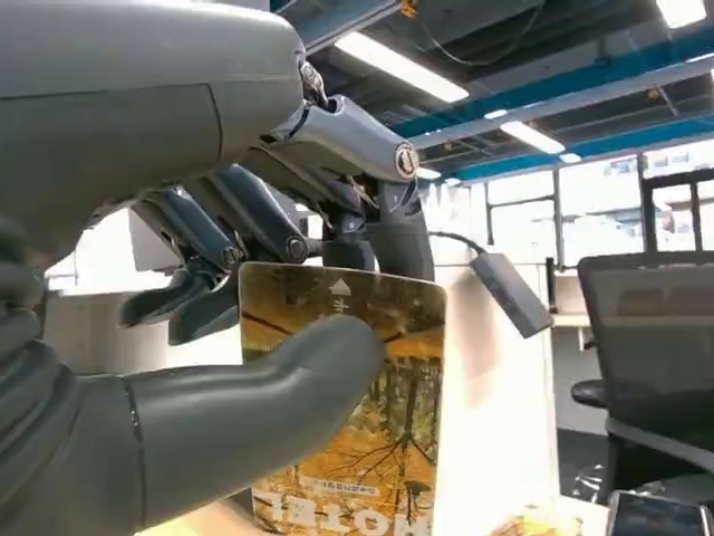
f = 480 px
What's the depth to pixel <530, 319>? 32.1 centimetres
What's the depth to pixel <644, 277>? 96.1 centimetres
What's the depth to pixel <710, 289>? 95.0 centimetres
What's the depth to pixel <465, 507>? 33.5 centimetres
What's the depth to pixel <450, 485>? 32.4 centimetres
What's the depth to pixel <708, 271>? 96.4 centimetres
